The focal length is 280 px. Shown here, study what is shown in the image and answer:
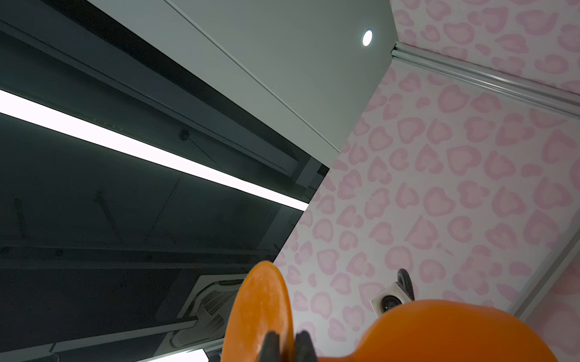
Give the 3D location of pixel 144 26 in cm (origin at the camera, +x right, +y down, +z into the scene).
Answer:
(-69.7, -68.7, 134.4)

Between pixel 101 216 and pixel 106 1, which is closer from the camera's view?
pixel 106 1

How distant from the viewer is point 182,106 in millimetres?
2149

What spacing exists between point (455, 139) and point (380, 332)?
29.05 inches

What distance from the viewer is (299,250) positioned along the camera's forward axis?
35.37 inches

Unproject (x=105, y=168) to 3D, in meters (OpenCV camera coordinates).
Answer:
(-1.489, -0.093, 2.234)

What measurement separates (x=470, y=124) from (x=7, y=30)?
2.019 m

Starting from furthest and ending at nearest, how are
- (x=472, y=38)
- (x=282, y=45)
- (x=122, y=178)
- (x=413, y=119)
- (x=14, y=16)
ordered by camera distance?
(x=122, y=178), (x=282, y=45), (x=14, y=16), (x=413, y=119), (x=472, y=38)

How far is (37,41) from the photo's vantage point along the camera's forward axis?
145.0cm

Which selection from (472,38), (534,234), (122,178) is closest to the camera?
(534,234)

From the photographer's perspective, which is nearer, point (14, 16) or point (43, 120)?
point (43, 120)

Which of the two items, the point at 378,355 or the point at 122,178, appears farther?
the point at 122,178

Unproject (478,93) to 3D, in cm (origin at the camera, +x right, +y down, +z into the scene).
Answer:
(47.3, -20.5, 72.5)

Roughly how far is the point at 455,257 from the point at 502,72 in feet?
1.390

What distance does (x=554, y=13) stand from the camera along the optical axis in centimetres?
49.3

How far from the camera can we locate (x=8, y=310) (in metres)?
1.944

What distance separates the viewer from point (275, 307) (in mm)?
101

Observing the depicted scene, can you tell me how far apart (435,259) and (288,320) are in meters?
0.721

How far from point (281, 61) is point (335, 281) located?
5.178 feet

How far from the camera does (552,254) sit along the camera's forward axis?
0.565 meters

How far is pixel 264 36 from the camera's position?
179.7 cm

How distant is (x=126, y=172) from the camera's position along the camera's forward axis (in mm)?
2360

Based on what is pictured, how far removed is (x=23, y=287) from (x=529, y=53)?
114.80 inches
